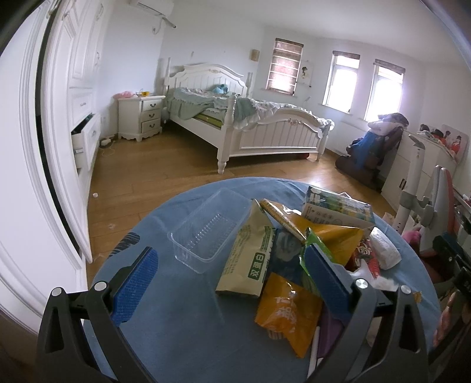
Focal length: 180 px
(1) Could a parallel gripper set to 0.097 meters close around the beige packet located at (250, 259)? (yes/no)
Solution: yes
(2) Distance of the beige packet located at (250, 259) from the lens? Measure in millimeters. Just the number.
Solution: 182
